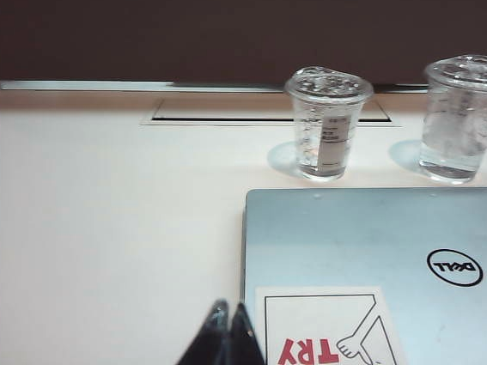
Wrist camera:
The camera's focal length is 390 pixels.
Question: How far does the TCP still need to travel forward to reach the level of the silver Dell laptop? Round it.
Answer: Close to 18 cm.

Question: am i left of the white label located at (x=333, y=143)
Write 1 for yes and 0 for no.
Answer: 1

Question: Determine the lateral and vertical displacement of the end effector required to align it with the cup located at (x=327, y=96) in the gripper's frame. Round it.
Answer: Aligning the claw with the cup located at (x=327, y=96) in the end effector's frame takes 7 cm to the right and 6 cm down.

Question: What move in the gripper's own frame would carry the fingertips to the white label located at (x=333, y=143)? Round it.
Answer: It's 8 cm to the right, 11 cm down and 31 cm forward in the gripper's frame.

